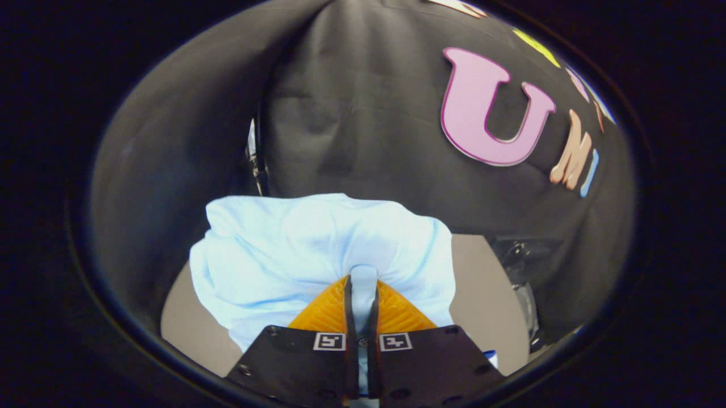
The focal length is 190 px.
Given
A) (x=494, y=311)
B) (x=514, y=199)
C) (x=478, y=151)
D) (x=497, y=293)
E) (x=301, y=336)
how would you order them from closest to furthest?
(x=301, y=336)
(x=494, y=311)
(x=497, y=293)
(x=478, y=151)
(x=514, y=199)

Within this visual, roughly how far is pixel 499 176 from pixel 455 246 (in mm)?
310

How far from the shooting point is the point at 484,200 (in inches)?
17.19

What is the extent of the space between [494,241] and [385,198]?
0.448m

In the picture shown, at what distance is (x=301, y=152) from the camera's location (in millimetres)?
344

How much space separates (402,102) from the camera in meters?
0.297

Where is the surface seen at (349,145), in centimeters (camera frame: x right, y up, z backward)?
(-3.5, 15.3, -35.5)

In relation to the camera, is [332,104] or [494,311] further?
[332,104]

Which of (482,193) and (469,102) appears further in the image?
(482,193)

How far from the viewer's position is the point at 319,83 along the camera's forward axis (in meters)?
0.251

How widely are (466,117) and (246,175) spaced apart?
1.559 ft

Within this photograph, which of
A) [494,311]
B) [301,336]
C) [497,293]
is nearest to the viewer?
[301,336]

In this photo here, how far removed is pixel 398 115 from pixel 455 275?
0.331 metres

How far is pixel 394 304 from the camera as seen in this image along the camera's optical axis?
0.333 feet

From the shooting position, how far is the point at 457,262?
0.208 meters

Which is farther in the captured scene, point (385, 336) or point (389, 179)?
point (389, 179)

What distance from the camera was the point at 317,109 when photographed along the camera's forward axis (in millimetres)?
288

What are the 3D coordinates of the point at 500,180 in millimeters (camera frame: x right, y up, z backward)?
(349, 94, -388)

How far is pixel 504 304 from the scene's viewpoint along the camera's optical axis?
149 mm

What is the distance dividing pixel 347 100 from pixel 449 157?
255mm

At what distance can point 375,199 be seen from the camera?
45.6cm

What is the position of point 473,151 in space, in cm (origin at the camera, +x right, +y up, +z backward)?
(24.0, 15.6, -35.0)

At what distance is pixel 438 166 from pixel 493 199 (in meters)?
0.212
